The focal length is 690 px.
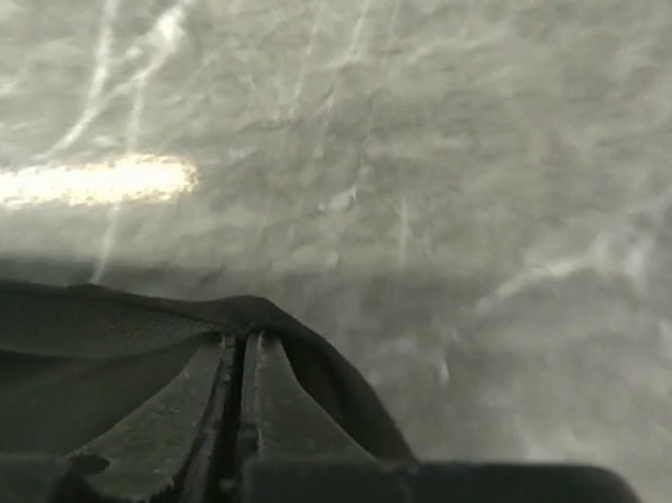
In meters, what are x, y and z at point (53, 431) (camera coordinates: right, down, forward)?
(-0.123, 0.078, 0.289)

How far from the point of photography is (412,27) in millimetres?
289

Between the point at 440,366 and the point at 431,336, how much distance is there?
1.3cm

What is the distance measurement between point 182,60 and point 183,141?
3.4cm

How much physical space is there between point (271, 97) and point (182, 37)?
0.046 meters

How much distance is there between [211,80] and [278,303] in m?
0.099

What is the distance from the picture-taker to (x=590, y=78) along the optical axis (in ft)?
0.950

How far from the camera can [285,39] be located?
0.948ft

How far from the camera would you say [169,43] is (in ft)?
0.949

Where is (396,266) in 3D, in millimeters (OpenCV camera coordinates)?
(25, 6, 295)

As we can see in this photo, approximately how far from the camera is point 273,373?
0.108 meters

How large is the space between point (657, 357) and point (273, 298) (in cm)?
16.0

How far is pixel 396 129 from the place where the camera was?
0.955ft

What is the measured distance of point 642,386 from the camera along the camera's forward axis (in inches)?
11.70

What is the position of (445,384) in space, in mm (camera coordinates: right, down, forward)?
(46, 56, 297)

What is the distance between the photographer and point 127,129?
292 millimetres

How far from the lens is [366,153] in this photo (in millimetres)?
292

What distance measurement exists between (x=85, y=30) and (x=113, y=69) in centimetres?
2.1
